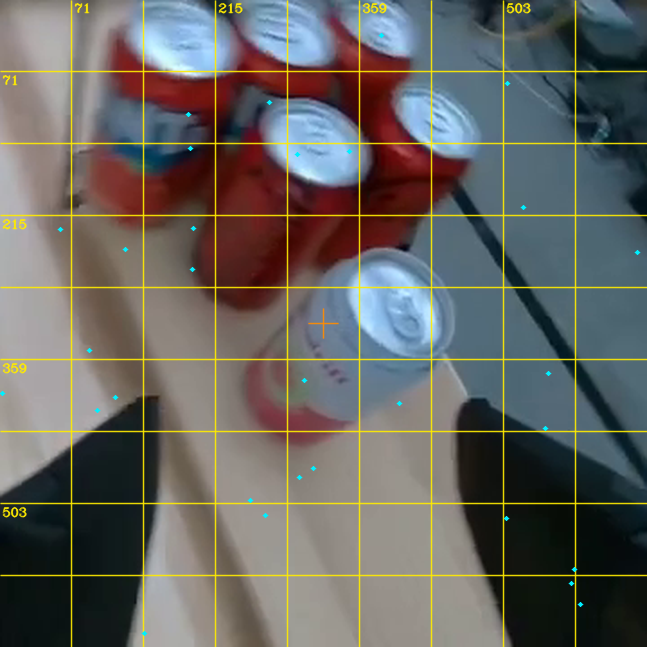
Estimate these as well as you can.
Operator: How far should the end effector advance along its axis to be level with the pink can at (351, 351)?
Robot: Approx. 137 mm
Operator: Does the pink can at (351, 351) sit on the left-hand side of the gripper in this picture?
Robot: No
